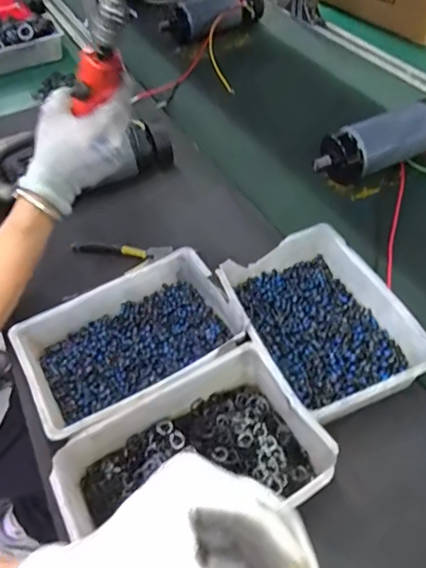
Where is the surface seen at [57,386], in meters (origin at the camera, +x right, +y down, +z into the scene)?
(-0.149, 0.098, 0.502)

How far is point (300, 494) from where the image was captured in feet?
1.246

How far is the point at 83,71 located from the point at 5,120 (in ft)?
1.767

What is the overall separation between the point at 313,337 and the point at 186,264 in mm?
156

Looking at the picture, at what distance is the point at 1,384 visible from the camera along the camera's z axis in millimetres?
737

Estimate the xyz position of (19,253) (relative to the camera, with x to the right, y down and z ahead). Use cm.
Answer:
(-19.8, -3.2, 53.4)

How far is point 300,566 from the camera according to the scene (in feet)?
0.631

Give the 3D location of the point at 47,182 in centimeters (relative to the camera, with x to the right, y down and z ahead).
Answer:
(-17.0, -10.4, 53.4)

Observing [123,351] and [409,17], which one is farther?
[409,17]

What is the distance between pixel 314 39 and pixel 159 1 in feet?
1.446

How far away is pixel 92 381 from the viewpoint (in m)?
0.510

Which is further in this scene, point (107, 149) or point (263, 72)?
point (263, 72)

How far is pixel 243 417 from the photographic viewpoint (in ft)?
1.517

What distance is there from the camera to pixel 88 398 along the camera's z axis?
49.9 cm

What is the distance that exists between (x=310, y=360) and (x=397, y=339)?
85 mm

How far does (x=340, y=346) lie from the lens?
0.513 m

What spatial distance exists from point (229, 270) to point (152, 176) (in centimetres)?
23.7

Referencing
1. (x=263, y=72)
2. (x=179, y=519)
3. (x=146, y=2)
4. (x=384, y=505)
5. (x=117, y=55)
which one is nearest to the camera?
(x=179, y=519)

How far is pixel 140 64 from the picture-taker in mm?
1074

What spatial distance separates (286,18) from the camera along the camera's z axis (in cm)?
113.8

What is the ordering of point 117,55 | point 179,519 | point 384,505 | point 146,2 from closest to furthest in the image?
point 179,519, point 384,505, point 117,55, point 146,2

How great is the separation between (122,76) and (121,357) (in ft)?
0.912

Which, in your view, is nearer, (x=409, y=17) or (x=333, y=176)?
(x=333, y=176)
